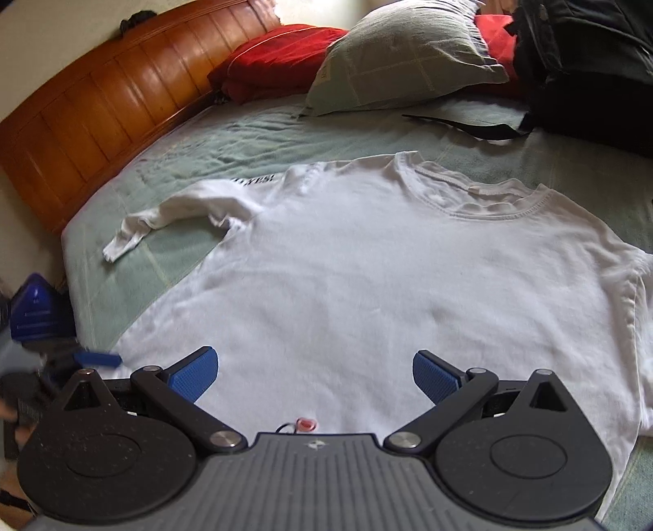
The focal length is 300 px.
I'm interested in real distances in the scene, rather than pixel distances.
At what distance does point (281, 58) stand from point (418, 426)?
1027 millimetres

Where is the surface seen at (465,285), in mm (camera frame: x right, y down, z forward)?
(120, 4, 223)

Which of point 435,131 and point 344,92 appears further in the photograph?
point 344,92

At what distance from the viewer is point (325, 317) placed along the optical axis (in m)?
0.249

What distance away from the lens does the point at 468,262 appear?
0.777 ft

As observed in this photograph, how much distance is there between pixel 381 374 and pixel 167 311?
0.818 ft

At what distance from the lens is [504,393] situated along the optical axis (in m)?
0.076

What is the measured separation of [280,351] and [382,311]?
0.288ft

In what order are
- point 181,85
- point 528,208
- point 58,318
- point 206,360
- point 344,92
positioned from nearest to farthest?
point 206,360 → point 528,208 → point 344,92 → point 58,318 → point 181,85

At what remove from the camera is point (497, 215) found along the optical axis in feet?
0.844

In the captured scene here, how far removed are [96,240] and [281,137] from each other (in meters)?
0.484

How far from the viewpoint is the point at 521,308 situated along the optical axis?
19.2 cm

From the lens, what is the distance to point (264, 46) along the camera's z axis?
850 millimetres

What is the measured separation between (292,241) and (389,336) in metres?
0.158

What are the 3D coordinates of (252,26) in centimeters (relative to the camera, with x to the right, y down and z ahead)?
(-32.4, -128.6, 111.9)

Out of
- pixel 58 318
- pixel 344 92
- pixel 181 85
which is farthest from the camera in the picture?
pixel 181 85

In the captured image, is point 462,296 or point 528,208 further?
point 528,208

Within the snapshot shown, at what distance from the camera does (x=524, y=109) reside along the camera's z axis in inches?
15.69

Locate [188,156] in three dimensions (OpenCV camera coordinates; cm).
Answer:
(-33.4, -32.4, 69.9)

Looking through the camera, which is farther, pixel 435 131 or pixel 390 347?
pixel 435 131

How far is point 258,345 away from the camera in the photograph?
25.3cm

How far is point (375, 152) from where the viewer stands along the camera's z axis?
418 mm

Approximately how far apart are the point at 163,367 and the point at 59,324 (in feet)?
2.703
